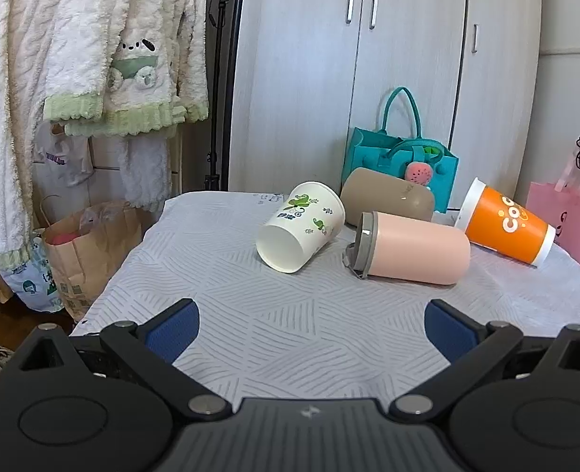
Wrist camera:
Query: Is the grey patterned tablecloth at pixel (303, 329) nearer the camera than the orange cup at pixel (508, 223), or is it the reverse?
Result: The grey patterned tablecloth is nearer.
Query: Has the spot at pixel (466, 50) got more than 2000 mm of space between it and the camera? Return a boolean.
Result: false
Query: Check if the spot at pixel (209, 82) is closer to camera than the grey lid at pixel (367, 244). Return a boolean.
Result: false
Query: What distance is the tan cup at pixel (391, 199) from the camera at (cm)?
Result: 40.0 cm from the camera.
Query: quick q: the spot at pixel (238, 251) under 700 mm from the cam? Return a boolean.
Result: true
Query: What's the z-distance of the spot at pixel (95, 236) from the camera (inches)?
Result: 34.4 in from the camera.
